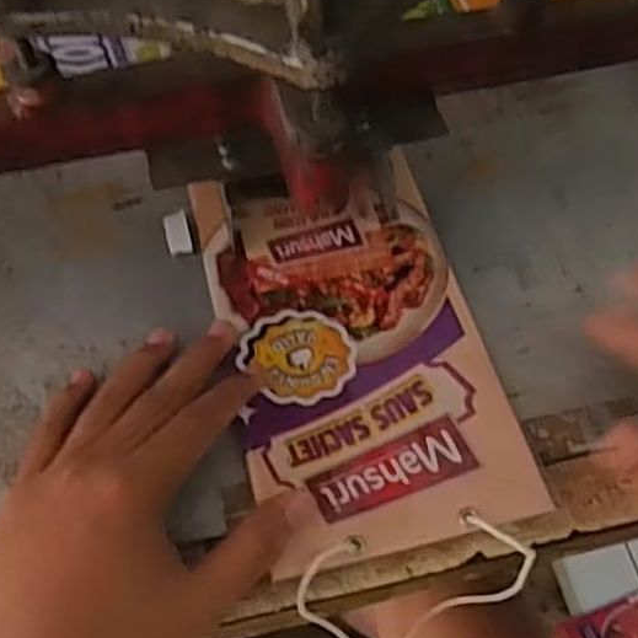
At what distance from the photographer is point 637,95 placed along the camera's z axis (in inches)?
20.07

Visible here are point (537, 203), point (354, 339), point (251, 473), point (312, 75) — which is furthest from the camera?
point (537, 203)

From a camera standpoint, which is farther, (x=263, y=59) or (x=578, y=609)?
(x=578, y=609)

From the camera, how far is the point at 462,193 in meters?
0.464

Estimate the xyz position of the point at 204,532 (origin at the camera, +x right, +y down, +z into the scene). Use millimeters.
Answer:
(-49, 92, 352)

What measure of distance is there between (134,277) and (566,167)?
0.249 meters

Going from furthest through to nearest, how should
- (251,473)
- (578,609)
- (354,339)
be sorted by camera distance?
(578,609), (354,339), (251,473)

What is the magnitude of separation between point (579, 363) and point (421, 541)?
0.402 ft

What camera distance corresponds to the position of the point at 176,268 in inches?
17.19

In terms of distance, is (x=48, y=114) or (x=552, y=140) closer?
(x=48, y=114)

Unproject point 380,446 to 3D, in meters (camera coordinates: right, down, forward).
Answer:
(0.028, 0.058, 0.376)

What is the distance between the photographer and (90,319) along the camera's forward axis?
0.420 metres

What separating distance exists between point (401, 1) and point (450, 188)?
137 millimetres

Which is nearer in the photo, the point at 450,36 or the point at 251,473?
the point at 251,473

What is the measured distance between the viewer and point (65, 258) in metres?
0.441

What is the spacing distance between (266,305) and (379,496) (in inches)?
4.57

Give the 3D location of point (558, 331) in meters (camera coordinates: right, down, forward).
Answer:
(0.120, 0.006, 0.414)

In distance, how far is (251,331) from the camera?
1.352 feet

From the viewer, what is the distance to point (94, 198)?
0.468 m

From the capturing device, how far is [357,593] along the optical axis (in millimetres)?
352

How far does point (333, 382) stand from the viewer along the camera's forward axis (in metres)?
0.396

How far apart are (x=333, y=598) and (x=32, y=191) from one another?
28.7cm

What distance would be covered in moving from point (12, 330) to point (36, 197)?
95 mm
